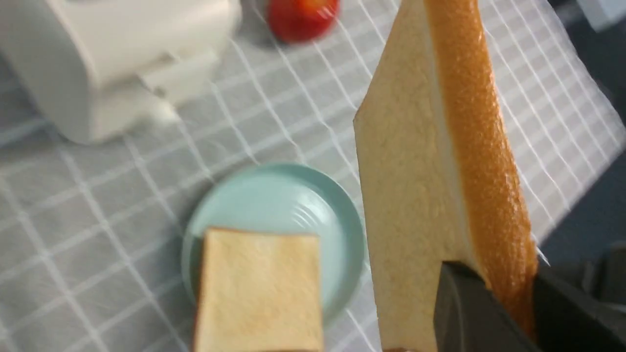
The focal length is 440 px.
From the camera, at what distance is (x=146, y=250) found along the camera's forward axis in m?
0.388

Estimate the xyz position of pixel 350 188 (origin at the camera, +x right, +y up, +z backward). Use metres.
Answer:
(0.040, -0.009, -0.502)

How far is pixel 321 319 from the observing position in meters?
0.411

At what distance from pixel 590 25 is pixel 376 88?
30.61 inches

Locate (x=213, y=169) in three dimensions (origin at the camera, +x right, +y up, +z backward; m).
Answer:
(-0.100, 0.011, -0.434)

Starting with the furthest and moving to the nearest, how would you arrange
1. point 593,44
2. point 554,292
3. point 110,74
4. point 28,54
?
point 593,44 > point 28,54 > point 110,74 > point 554,292

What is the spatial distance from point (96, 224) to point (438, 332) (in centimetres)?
34.2

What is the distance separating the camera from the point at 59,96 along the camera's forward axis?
304mm

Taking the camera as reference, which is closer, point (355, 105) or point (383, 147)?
point (383, 147)

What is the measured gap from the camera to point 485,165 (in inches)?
4.08

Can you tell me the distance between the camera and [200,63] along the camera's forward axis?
0.300m

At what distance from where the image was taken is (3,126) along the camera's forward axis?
364mm

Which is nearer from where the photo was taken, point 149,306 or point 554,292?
point 554,292

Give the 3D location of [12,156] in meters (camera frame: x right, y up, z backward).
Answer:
(-0.244, 0.020, -0.358)

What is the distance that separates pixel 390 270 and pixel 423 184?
0.053 m

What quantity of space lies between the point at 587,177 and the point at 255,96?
1.807 feet

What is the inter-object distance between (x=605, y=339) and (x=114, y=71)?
0.903 ft

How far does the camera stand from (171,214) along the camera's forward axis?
405 millimetres

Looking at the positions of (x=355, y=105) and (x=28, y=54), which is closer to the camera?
(x=28, y=54)

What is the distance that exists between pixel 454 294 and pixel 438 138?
41mm

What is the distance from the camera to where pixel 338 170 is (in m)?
0.500

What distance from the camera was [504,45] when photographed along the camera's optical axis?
68.6 centimetres

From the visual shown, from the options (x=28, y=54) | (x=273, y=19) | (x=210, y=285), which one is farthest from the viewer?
(x=273, y=19)
